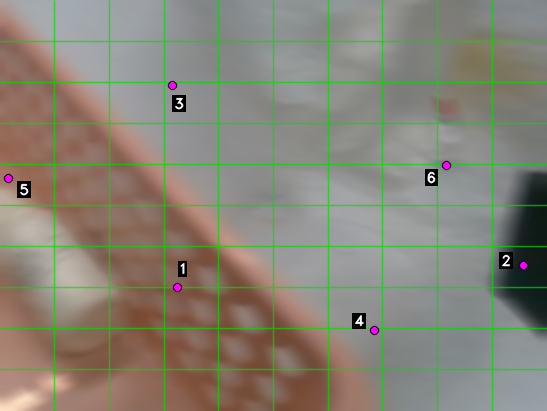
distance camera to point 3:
31.0 cm
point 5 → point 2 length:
22.6 cm
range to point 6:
30.6 cm
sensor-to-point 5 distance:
24.1 cm
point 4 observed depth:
22.9 cm
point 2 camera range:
8.4 cm
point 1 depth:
16.6 cm
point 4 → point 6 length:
11.7 cm
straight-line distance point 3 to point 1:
17.5 cm
